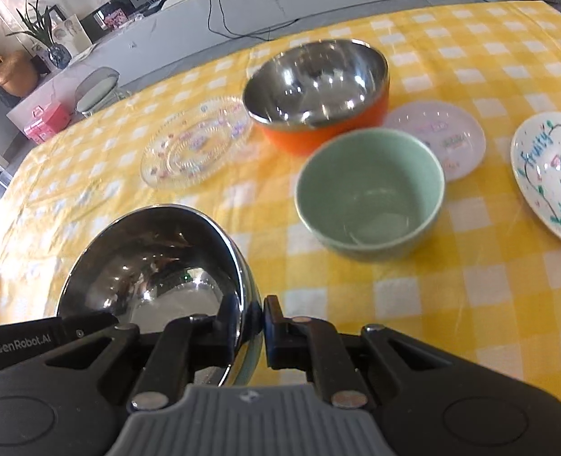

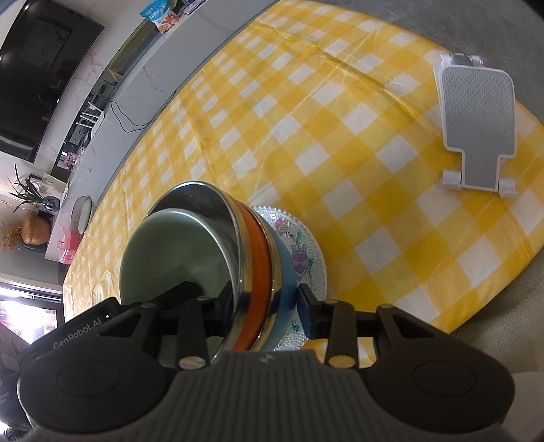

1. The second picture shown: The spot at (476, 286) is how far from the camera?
About 130 mm.
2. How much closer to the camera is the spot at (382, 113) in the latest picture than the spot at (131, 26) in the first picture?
1188 mm.
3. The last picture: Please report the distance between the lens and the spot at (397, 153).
About 185 mm.
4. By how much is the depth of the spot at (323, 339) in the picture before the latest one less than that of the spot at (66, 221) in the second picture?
1610 mm.
